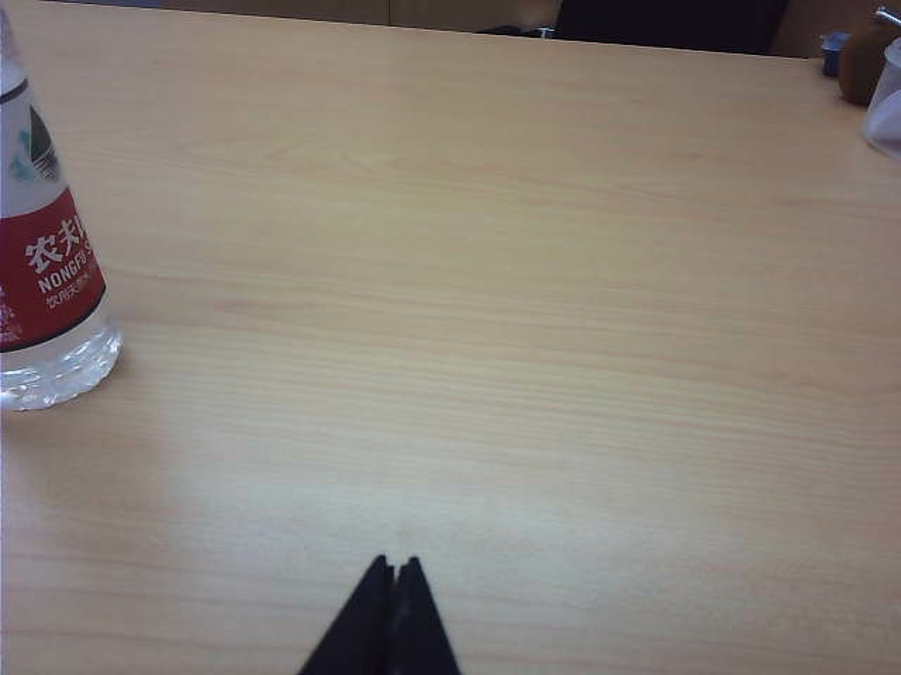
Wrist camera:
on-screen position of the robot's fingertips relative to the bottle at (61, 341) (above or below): below
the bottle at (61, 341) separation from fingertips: 225 millimeters
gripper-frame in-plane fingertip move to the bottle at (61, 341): 154 millimeters left and 56 millimeters down
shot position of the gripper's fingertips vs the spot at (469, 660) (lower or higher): higher
